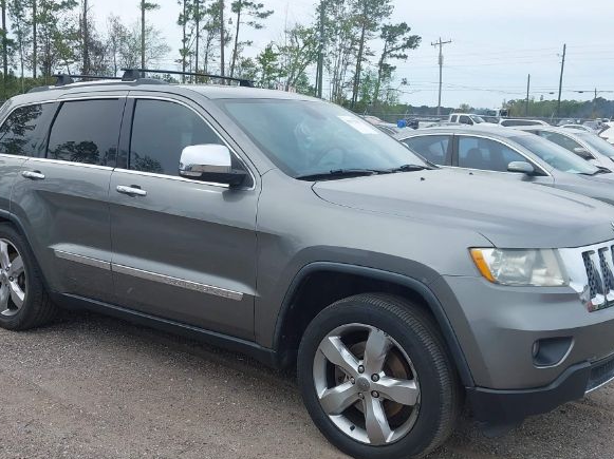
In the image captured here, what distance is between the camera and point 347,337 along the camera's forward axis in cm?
347

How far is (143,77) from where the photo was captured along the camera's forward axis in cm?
493

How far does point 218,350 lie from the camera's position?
16.3 ft

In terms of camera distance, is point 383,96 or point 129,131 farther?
point 383,96

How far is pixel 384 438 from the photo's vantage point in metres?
3.30

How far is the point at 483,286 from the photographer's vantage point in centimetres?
306

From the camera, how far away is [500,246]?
3.11 meters

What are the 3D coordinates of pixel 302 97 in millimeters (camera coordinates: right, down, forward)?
(-31, -889, 4861)

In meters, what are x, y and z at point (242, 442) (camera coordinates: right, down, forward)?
(-0.33, 1.10, 3.62)

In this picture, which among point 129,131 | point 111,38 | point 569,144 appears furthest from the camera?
point 111,38

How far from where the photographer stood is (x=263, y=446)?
3584mm

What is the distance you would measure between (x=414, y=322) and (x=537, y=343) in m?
0.52

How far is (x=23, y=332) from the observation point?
5.20 meters

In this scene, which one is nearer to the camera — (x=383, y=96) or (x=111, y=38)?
(x=111, y=38)

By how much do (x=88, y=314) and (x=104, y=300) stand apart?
1280 millimetres

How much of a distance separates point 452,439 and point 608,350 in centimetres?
93

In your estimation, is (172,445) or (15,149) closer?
(172,445)

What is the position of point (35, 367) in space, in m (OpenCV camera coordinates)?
(-1.78, 0.91, 4.56)

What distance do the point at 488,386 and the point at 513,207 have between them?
0.88 meters

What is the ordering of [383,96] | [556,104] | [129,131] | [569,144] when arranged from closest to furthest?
[129,131]
[569,144]
[383,96]
[556,104]

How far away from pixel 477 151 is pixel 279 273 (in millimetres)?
5624

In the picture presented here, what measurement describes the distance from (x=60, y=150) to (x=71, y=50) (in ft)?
162

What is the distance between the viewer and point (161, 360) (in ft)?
15.6
